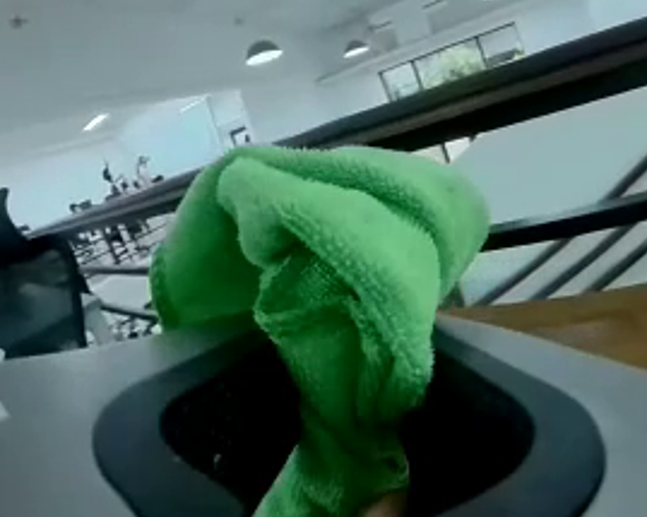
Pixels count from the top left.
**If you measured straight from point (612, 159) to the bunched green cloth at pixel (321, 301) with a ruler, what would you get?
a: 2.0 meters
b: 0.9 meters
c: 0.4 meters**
a

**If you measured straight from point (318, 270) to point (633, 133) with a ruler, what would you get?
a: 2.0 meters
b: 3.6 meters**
a

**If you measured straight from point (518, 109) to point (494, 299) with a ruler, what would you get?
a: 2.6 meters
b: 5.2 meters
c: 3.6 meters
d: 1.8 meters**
d

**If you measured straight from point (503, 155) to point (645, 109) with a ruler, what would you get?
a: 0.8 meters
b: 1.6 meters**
a

